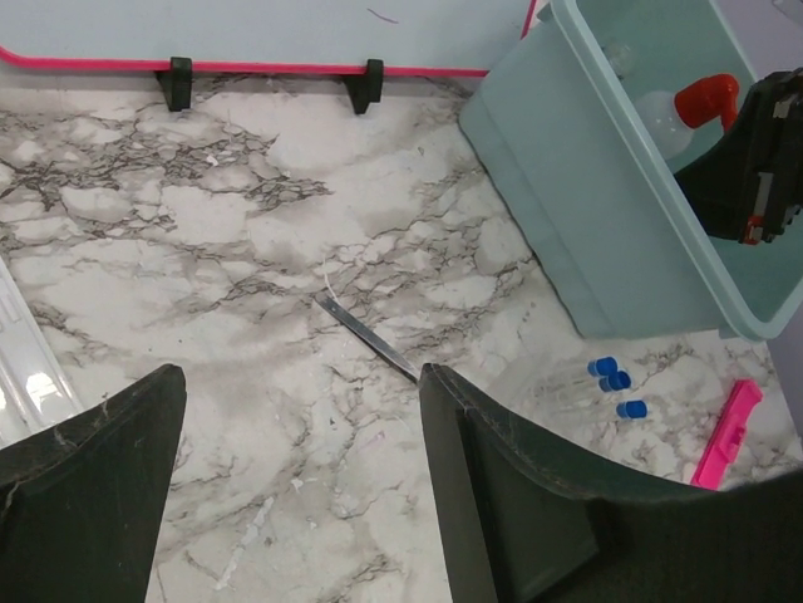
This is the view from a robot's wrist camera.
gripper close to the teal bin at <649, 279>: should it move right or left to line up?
right
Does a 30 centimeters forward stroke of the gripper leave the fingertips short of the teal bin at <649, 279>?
no
